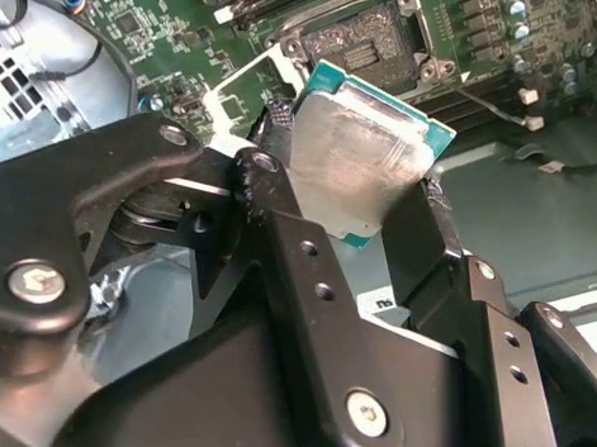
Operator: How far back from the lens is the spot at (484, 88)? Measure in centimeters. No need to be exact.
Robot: 31 centimeters.
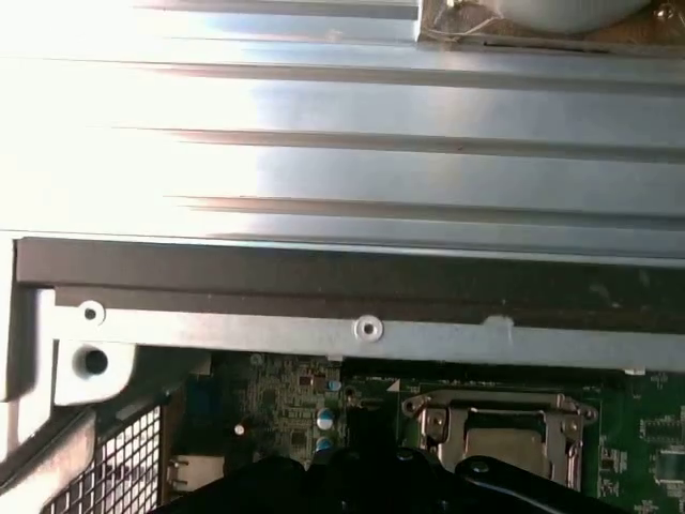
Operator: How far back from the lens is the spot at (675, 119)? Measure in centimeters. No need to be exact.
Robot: 25 centimeters.
